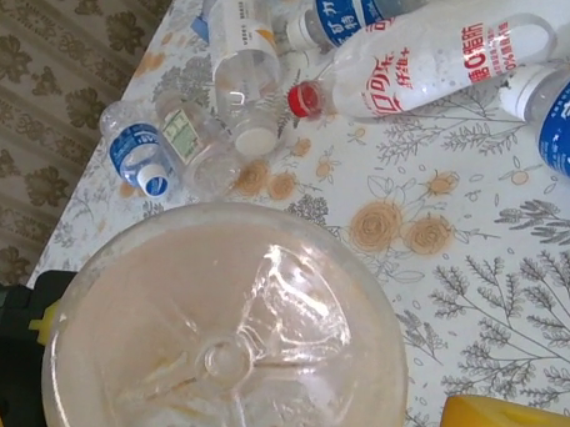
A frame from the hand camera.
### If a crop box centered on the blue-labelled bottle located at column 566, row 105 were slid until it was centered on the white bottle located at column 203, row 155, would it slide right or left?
left

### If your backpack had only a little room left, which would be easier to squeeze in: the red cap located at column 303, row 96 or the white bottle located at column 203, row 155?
the red cap

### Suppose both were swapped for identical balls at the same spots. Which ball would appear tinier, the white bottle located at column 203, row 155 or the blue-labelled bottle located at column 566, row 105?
the white bottle

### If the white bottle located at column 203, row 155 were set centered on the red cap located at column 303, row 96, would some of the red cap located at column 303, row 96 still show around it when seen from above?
no

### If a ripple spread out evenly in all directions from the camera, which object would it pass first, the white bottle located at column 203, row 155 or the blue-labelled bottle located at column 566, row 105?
the blue-labelled bottle

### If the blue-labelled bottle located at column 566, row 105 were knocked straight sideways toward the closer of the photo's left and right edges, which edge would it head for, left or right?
right

